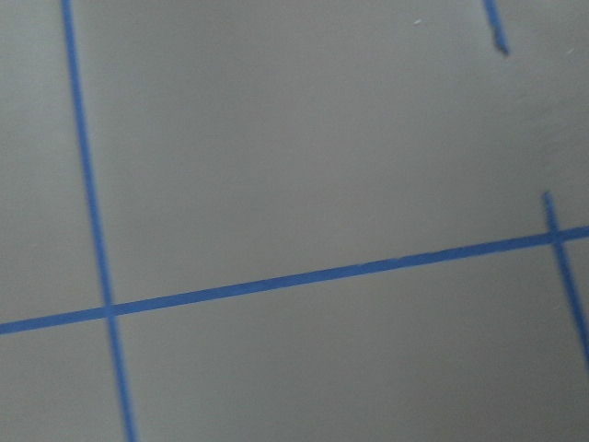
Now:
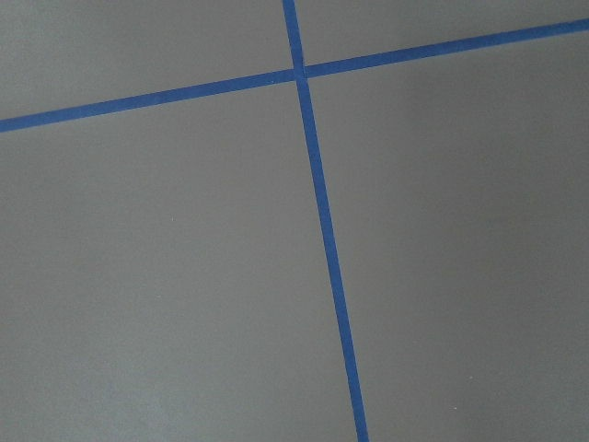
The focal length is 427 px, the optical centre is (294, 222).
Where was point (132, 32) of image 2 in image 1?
[6, 269]
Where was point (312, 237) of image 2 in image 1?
out of view
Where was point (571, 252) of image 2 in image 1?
out of view
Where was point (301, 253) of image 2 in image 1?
out of view
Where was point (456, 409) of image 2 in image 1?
out of view
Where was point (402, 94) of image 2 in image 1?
[230, 322]
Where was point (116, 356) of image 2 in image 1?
out of view
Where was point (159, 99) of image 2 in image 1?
[23, 326]
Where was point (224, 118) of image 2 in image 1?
[74, 342]
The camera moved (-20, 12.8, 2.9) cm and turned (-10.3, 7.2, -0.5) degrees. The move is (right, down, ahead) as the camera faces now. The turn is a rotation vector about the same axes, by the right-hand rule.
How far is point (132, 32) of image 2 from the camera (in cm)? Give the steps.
In image 1: (6, 269)
Lens distortion: small
Without the rotation = (6, 269) rotated by (10.3, -7.2, 0.5) degrees = (-79, 190)
Shift in x = -79 - 132 = -211 px
Pixels from centre = -79 - 294 = -373 px
Depth = (focal length * move right - pixels from centre * move ahead) / shift = (427 * (-20) - (-373) * 2.9) / (-211) = (-8540 - (-1081.7)) / (-211) = -7458.3 / (-211) = 35.3 cm
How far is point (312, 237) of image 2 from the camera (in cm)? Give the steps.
In image 1: out of view, so can't triangulate
Depth ≈ 37.2 cm
